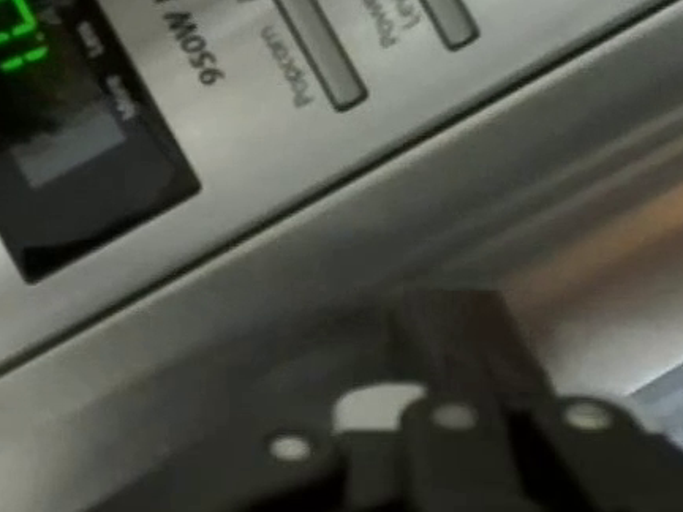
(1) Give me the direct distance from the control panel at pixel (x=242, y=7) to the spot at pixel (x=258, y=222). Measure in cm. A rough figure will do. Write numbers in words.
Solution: Three centimetres
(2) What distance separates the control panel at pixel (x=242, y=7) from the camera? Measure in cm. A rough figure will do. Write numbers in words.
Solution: Eighteen centimetres
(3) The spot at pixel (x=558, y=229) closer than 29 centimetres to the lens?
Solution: Yes
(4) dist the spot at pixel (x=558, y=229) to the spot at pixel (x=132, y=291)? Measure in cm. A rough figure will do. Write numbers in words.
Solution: Seven centimetres
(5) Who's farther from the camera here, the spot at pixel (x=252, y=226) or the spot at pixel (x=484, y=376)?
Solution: The spot at pixel (x=252, y=226)
